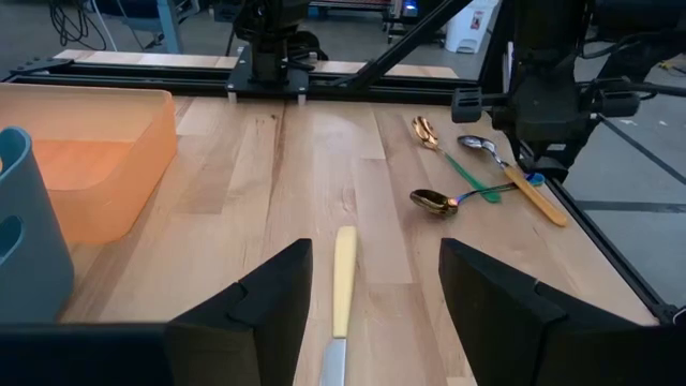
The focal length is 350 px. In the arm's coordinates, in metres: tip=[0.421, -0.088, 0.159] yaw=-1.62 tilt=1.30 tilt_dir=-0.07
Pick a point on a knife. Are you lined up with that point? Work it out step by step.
Knife: at (341, 291)
Spot straight below the gripper: below the picture
Error right in the picture ≈ -0.002 m
Error up in the picture ≈ 0.105 m
Picture right, in the arm's axes = (cos(yaw), sin(yaw)) = (cos(-1.62), sin(-1.62)) = (-0.049, -0.999)
Picture up, in the arm's axes = (-sin(yaw), cos(yaw)) = (0.999, -0.049)
Move = error right · picture right + error up · picture up = -0.002 · (-0.049, -0.999) + 0.105 · (0.999, -0.049) = (0.105, -0.003) m
New position = tip + move = (0.421, -0.088) + (0.105, -0.003) = (0.526, -0.091) m
Distance to move = √(0.105² + (-0.003)²) = 0.105 m
Lined up (within 0.02 m)? 0.105 ≥ 0.02, so no
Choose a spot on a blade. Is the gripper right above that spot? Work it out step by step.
Blade: at (337, 364)
Spot straight below the gripper: below the picture
Error right in the picture ≈ -0.003 m
Error up in the picture ≈ 0.050 m
Picture right, in the arm's axes = (cos(yaw), sin(yaw)) = (cos(-1.62), sin(-1.62)) = (-0.049, -0.999)
Picture up, in the arm's axes = (-sin(yaw), cos(yaw)) = (0.999, -0.049)
Move = error right · picture right + error up · picture up = -0.003 · (-0.049, -0.999) + 0.050 · (0.999, -0.049) = (0.050, 0.001) m
New position = tip + move = (0.421, -0.088) + (0.050, 0.001) = (0.471, -0.087) m
Distance to move = √(0.050² + 0.001²) = 0.050 m
Lined up (within 0.02 m)? 0.050 ≥ 0.02, so no
